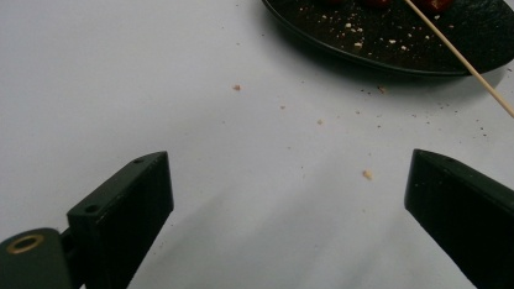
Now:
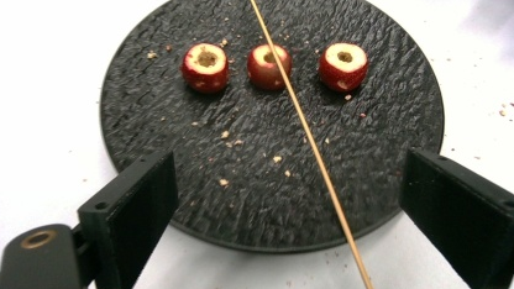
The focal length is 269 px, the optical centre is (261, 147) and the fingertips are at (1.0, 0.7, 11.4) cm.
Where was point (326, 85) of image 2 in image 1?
[422, 4]
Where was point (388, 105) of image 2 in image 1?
[470, 22]
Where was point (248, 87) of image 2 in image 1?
[359, 4]
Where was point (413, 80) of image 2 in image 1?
[489, 8]
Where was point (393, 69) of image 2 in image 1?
[470, 3]
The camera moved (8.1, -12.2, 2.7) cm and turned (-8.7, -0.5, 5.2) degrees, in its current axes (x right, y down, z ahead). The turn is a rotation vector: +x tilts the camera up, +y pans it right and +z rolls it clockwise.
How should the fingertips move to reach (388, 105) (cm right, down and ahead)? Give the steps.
In image 1: (470, 22)
Lens distortion: small
Without the rotation = (470, 22) rotated by (8.7, 0.5, -5.2) degrees = (479, -54)
Disparity in y = -54 - 105 = -159 px
Pixels from centre = -54 - 147 = -201 px
Depth = (focal length · move down - pixels from centre · move ahead) / disparity = (269 · (-12.2) - (-201) · 2.7) / (-159) = (-3281.8 - (-542.7)) / (-159) = -2739.1 / (-159) = 17.2 cm
Right of the camera = (x - centre x) · depth / focal length = (388 - 261) · 17.2 / 269 = 8.1 cm
Down from the camera = (y - centre y) · depth / focal length = (105 - 147) · 17.2 / 269 = -2.7 cm
Offset = (right, down, depth) - fingertips = (8.1, -2.7, 17.2) - (1.0, 0.7, 11.4) = (7.1, -3.4, 5.8) cm
Between the fingers? no
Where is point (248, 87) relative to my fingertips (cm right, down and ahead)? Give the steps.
In image 1: (359, 4)
Lens distortion: small
Without the rotation = (359, 4) rotated by (8.7, 0.5, -5.2) degrees = (355, -64)
Disparity in y = -64 - 87 = -151 px
Pixels from centre = -64 - 147 = -211 px
Depth = (focal length · move down - pixels from centre · move ahead) / disparity = (269 · (-12.2) - (-211) · 2.7) / (-151) = (-3281.8 - (-569.7)) / (-151) = -2712.1 / (-151) = 18.0 cm
Right of the camera = (x - centre x) · depth / focal length = (248 - 261) · 18.0 / 269 = -0.9 cm
Down from the camera = (y - centre y) · depth / focal length = (87 - 147) · 18.0 / 269 = -4.0 cm
Offset = (right, down, depth) - fingertips = (-0.9, -4.0, 18.0) - (1.0, 0.7, 11.4) = (-1.9, -4.7, 6.6) cm
Between the fingers? no
